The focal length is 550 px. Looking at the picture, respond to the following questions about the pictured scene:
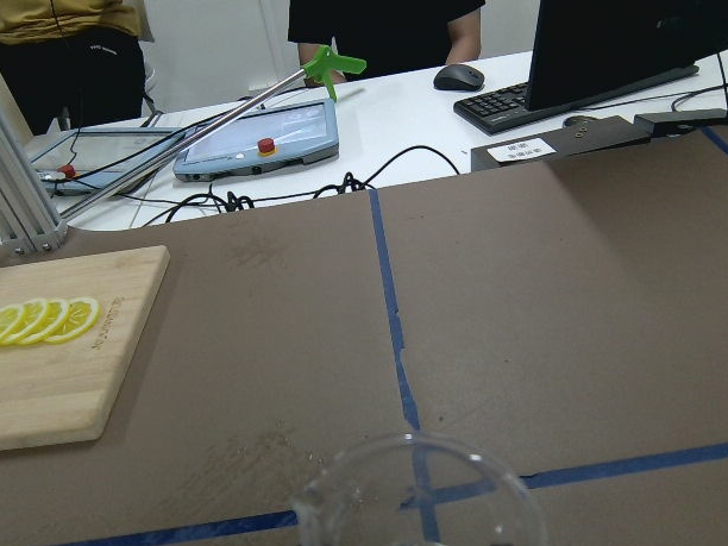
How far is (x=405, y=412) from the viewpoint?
15.81 inches

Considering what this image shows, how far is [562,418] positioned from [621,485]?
57mm

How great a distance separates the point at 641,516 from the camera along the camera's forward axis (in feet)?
1.05

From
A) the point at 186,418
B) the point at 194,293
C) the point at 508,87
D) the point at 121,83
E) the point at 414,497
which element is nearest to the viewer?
the point at 414,497

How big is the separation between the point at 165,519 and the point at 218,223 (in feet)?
1.20

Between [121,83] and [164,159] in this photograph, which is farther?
[121,83]

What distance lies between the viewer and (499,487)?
312 mm

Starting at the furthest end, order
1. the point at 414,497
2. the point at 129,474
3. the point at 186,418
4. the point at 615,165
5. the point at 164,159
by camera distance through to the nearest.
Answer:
the point at 164,159, the point at 615,165, the point at 186,418, the point at 129,474, the point at 414,497

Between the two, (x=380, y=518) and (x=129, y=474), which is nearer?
(x=380, y=518)

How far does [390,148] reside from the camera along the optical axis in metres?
0.97

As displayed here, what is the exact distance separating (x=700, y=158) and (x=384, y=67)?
1056 mm

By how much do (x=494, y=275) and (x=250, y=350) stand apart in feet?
0.75

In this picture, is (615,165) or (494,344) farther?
(615,165)

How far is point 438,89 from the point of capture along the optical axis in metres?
1.15

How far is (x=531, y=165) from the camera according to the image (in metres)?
0.65

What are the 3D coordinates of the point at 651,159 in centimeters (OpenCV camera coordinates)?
(32.5, -12.8, 62.3)

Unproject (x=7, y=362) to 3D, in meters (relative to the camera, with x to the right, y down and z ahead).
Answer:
(-0.311, 0.078, 0.478)

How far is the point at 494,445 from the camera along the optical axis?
37.0 centimetres

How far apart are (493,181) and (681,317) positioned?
263 mm

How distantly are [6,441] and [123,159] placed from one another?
70.4cm

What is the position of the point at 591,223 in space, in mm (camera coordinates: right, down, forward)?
(227, -50, 549)

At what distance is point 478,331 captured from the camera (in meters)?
0.46

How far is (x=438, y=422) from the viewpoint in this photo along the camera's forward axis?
39.0 cm
